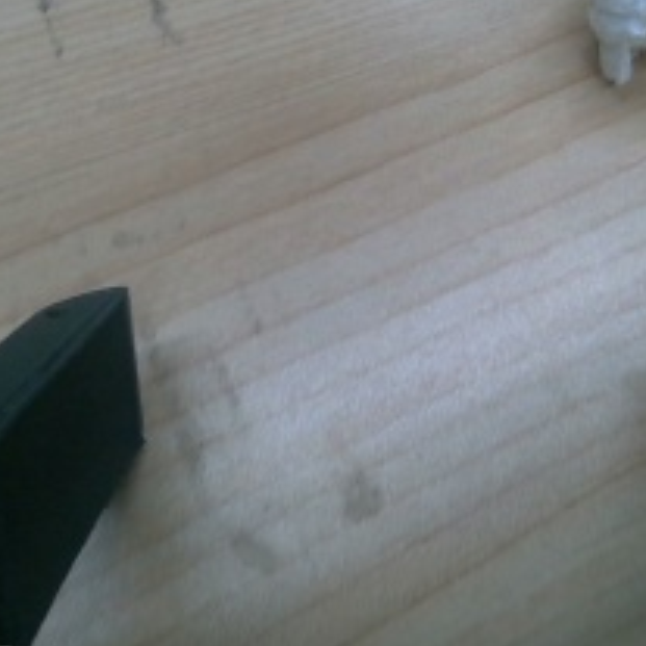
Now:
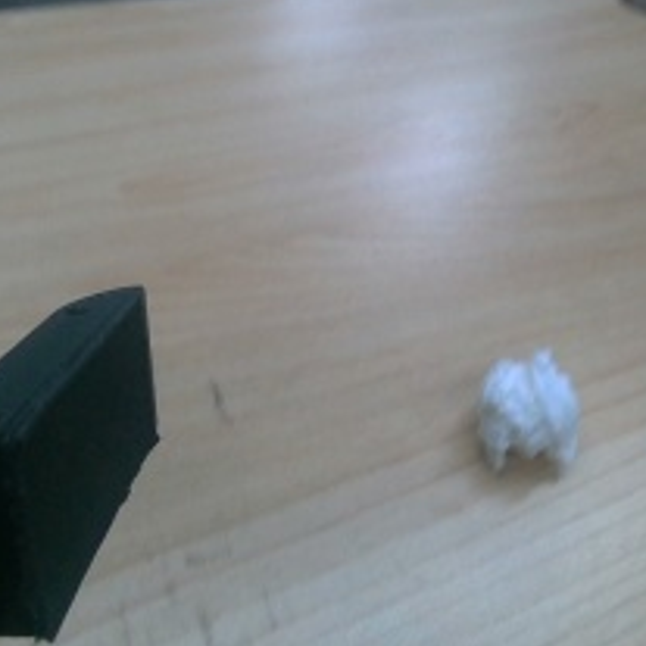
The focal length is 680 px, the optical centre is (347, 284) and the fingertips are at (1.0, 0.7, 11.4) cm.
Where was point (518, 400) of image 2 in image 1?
out of view
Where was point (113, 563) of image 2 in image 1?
out of view
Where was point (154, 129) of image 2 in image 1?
out of view
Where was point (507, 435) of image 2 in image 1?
out of view
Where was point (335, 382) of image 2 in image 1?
out of view
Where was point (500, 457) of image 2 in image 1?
[628, 60]
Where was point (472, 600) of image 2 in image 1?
[582, 281]
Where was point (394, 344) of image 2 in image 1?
out of view
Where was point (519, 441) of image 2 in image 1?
out of view
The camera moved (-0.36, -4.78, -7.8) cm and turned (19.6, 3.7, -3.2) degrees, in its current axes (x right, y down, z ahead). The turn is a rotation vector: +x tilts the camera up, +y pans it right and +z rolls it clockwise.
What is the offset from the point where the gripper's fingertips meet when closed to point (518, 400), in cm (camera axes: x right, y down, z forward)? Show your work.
In image 1: out of view, so can't triangulate
Estimated depth ≈ 20.1 cm
Right of the camera = (x − centre x) × depth ÷ focal length = (518 − 347) × 20.1 ÷ 680 = 5.1 cm
Down from the camera = (y − centre y) × depth ÷ focal length = (400 − 284) × 20.1 ÷ 680 = 3.4 cm
Offset = (right, down, depth) − fingertips = (5.1, 3.4, 20.1) − (1.0, 0.7, 11.4) = (4.1, 2.7, 8.7) cm
If I closed now, would that point be between the fingertips? no
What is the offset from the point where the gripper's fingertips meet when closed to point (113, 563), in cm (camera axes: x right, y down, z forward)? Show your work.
In image 1: out of view, so can't triangulate
Estimated depth ≈ 18.7 cm
Right of the camera = (x − centre x) × depth ÷ focal length = (113 − 347) × 18.7 ÷ 680 = -6.4 cm
Down from the camera = (y − centre y) × depth ÷ focal length = (563 − 284) × 18.7 ÷ 680 = 7.7 cm
Offset = (right, down, depth) − fingertips = (-6.4, 7.7, 18.7) − (1.0, 0.7, 11.4) = (-7.4, 7.0, 7.3) cm
If I closed now, would that point be between the fingertips? no
